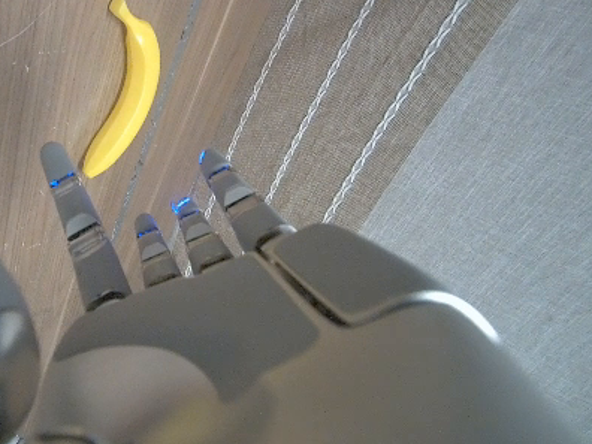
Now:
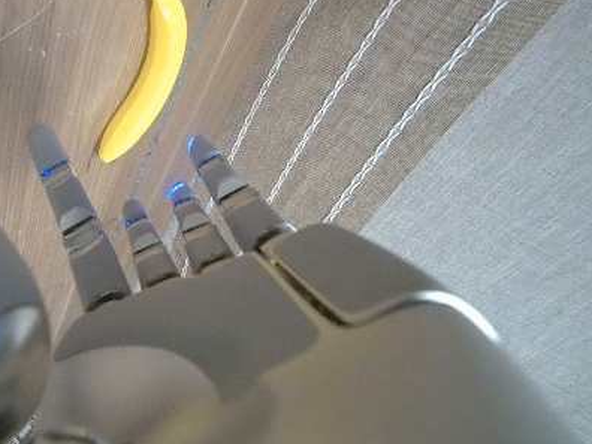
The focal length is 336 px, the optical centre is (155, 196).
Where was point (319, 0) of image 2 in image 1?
[286, 37]
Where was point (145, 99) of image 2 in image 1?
[125, 117]
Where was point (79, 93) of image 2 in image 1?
[62, 109]
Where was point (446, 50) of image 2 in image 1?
[403, 72]
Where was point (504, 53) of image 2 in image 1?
[455, 73]
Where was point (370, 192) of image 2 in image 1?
[351, 209]
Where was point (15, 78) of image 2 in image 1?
[1, 89]
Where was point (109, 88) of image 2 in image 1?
[91, 108]
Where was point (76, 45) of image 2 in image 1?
[58, 64]
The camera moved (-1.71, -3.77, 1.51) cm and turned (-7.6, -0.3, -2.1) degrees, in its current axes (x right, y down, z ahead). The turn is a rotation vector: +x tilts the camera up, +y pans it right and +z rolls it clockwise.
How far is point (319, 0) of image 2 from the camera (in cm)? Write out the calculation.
In image 1: (286, 37)
Lens distortion: small, but non-square pixels can throw off triangulation
Depth by eye ≈ 54.4 cm
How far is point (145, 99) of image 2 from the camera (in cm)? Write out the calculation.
In image 1: (125, 117)
Lens distortion: small, but non-square pixels can throw off triangulation
Depth by eye ≈ 33.0 cm
